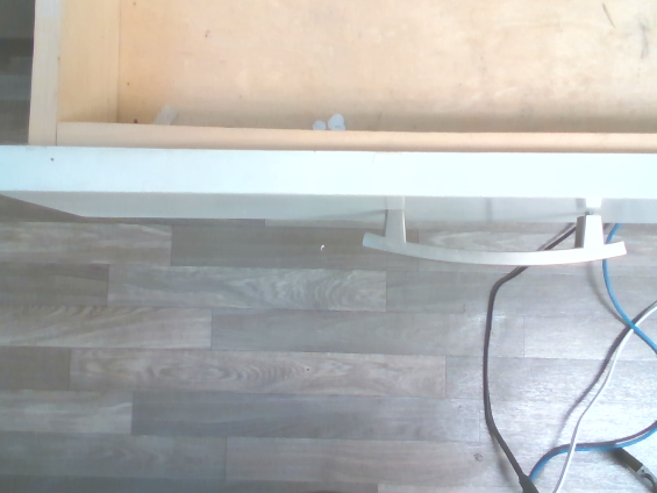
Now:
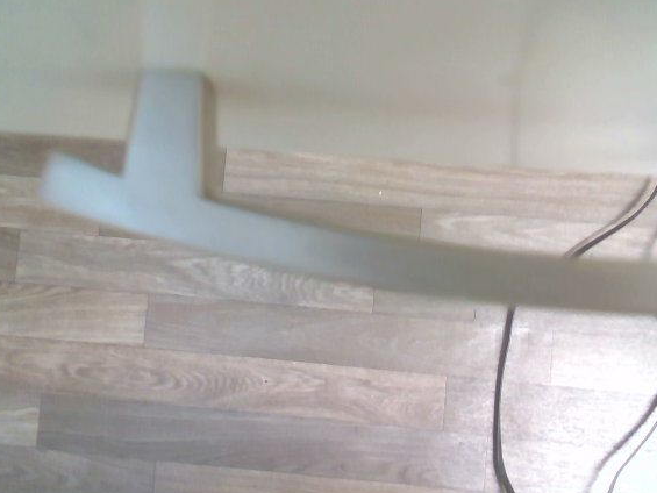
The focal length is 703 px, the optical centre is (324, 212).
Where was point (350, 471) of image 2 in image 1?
[377, 434]
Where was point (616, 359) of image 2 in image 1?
[572, 334]
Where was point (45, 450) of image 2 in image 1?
[139, 435]
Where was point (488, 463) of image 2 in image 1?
[482, 419]
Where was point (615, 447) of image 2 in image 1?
[577, 401]
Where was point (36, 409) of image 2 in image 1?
[130, 404]
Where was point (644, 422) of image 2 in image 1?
[597, 381]
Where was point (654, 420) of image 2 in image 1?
[604, 378]
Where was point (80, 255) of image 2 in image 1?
[157, 281]
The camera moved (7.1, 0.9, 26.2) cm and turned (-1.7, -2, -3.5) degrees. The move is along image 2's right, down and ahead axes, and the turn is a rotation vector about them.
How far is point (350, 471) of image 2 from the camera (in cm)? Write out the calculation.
In image 1: (377, 434)
Lens distortion: small
Corrected for the turn = (377, 434) rotated by (1.7, 2, 3.5) degrees = (388, 415)
Disparity in y = 415 - 471 = -56 px
Pixels from centre = 415 - 212 = 203 px
Depth = (focal length * move down - pixels from centre * move ahead) / disparity = (703 * 0.9 - 203 * 26.2) / (-56) = (632.7 - 5318.6) / (-56) = -4685.9 / (-56) = 83.7 cm
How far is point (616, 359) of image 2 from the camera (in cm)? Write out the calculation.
In image 1: (572, 334)
Lens distortion: small
Corrected for the turn = (572, 334) rotated by (1.7, 2, 3.5) degrees = (591, 330)
Disparity in y = 330 - 359 = -29 px
Pixels from centre = 330 - 212 = 118 px
Depth = (focal length * move down - pixels from centre * move ahead) / disparity = (703 * 0.9 - 118 * 26.2) / (-29) = (632.7 - 3091.6) / (-29) = -2458.9 / (-29) = 84.8 cm
